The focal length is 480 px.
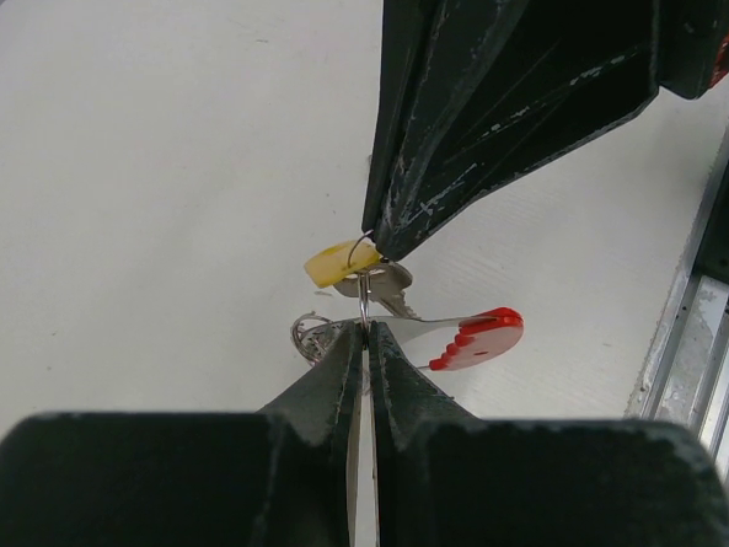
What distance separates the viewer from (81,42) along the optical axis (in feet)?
1.58

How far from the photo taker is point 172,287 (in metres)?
0.39

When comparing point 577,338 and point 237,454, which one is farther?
point 577,338

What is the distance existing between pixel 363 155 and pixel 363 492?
336 mm

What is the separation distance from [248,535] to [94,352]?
0.40m

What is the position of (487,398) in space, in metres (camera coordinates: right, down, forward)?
(0.087, 0.089, 0.340)

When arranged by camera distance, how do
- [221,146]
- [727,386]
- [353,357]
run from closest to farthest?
[353,357] < [727,386] < [221,146]

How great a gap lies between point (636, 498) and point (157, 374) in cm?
38.2

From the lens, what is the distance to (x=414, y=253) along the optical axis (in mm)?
380

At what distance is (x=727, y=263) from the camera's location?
0.35m

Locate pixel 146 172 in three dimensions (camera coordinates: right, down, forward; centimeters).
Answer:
(-19.2, -8.9, 42.4)

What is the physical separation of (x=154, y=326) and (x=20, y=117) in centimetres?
26.2

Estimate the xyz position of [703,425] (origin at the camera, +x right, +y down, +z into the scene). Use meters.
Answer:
(0.233, 0.105, 0.325)

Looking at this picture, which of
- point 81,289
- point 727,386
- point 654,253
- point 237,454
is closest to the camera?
point 237,454

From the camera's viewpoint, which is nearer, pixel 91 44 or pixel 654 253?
pixel 654 253

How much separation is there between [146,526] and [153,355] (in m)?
0.37

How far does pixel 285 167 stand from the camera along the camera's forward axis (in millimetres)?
414

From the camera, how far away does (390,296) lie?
15.5 cm

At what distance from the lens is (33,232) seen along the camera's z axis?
41.4 cm

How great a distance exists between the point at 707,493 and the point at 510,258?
35.4cm

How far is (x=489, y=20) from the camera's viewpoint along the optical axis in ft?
0.27

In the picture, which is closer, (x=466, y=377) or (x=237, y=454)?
(x=237, y=454)

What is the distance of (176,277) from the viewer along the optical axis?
0.39 metres
